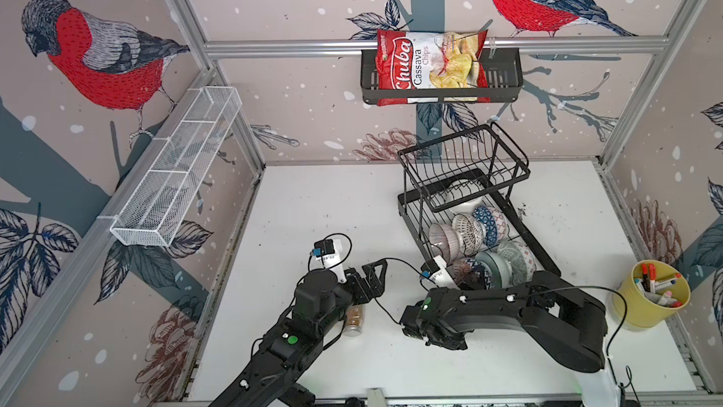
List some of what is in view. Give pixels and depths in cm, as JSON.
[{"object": "red cassava chips bag", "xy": [406, 59], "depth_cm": 88.8}]
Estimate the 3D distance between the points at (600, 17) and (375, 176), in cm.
79.1
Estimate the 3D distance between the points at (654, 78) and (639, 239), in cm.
46.1
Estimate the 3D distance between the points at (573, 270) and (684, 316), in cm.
29.1
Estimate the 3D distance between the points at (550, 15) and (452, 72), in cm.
29.1
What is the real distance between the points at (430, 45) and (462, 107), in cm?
29.6
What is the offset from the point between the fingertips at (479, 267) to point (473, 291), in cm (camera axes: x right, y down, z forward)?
-3.0, 3.0, -9.9
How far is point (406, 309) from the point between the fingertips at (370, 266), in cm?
12.4
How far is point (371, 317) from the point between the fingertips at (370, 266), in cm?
16.4
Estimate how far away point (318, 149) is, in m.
1.244
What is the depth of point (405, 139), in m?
1.218
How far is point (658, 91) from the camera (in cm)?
102.0
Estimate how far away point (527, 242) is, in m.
0.995
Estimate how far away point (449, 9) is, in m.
0.909
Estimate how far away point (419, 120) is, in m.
1.163
